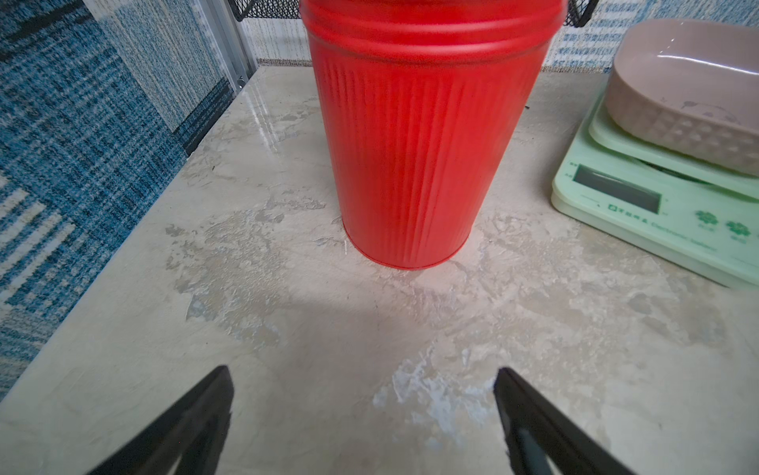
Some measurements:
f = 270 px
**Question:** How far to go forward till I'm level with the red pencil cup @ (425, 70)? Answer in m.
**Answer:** 0.04 m in the pointing direction.

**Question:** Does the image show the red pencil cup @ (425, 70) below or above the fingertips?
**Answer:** The red pencil cup @ (425, 70) appears above the fingertips in the image.

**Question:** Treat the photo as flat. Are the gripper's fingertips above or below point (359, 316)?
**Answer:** In the photo, the gripper's fingertips are below point (359, 316).

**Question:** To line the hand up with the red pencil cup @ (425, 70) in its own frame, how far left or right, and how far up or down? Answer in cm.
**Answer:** Move the gripper 2 cm right and 9 cm up.

